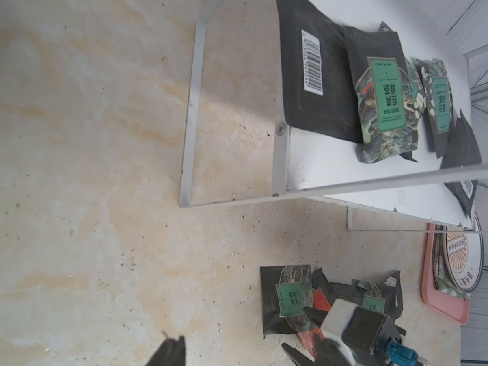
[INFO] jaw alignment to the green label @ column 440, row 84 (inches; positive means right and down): (+7.6, -2.2)
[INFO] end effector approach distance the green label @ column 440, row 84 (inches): 8.5
